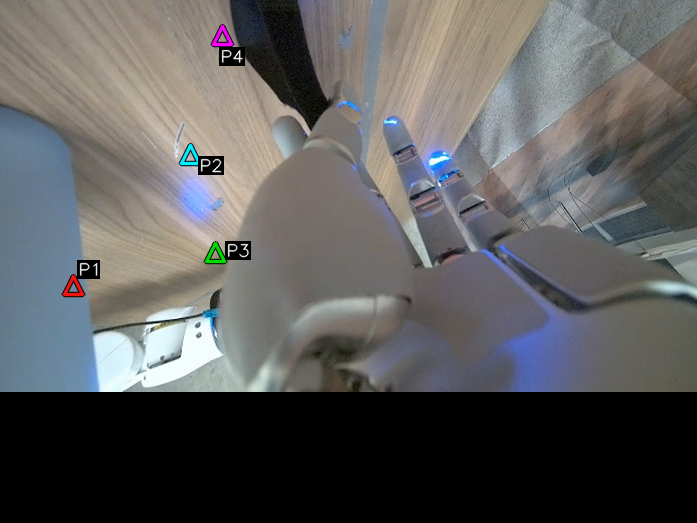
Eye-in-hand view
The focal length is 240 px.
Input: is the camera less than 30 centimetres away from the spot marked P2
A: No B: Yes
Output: B
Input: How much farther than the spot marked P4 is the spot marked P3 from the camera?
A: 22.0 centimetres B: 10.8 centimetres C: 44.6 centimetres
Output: A
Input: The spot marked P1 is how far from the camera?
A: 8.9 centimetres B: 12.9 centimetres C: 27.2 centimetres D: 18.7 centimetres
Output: B
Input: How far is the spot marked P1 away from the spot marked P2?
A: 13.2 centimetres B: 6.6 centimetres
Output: A
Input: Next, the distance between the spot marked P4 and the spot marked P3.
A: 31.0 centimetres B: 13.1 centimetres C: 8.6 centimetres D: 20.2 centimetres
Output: A
